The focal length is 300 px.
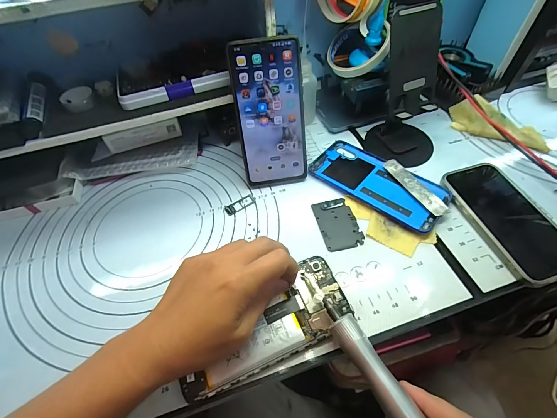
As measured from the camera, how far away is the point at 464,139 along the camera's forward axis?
0.417 metres

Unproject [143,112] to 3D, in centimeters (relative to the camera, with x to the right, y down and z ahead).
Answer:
(-15.1, -10.8, 33.3)

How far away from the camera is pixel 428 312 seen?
11.01 inches

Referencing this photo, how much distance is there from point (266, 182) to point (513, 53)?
413 mm

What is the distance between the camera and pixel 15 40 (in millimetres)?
320

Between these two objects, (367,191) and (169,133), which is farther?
(169,133)

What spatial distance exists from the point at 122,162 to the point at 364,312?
0.345 metres

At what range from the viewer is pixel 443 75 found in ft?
1.446

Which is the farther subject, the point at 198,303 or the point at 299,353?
the point at 299,353

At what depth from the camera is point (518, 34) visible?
16.43 inches

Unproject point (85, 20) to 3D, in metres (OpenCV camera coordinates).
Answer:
(-0.214, -0.208, 0.328)

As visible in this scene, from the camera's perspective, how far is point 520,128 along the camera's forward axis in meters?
0.415

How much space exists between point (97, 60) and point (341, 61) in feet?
1.039

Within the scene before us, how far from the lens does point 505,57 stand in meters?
0.440

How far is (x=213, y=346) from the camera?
0.720 feet

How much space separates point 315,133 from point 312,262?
0.215m

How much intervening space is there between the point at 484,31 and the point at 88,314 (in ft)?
2.135

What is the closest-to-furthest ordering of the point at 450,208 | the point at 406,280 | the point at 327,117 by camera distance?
the point at 406,280 → the point at 450,208 → the point at 327,117

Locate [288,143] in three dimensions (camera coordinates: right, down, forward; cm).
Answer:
(1.2, -7.8, 35.6)

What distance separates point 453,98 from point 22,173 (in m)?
0.609

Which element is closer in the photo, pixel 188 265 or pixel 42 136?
pixel 188 265

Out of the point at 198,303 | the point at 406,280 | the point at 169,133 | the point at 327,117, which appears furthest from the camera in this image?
the point at 327,117

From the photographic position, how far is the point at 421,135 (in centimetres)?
42.2
